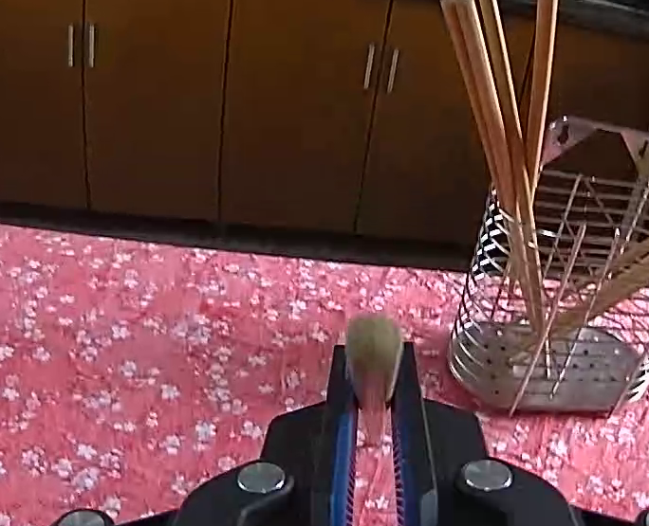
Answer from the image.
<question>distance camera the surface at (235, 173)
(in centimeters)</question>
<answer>The surface at (235, 173) sits about 151.8 cm away.</answer>
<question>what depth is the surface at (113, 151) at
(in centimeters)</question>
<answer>Close to 147.0 cm.</answer>
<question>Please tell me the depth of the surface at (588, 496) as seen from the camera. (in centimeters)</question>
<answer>Depth: 28.9 cm.</answer>
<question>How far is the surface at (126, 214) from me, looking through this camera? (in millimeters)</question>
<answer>About 1603 mm.</answer>
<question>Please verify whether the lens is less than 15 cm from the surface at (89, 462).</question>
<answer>no</answer>
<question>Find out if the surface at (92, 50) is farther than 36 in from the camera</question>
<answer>yes</answer>
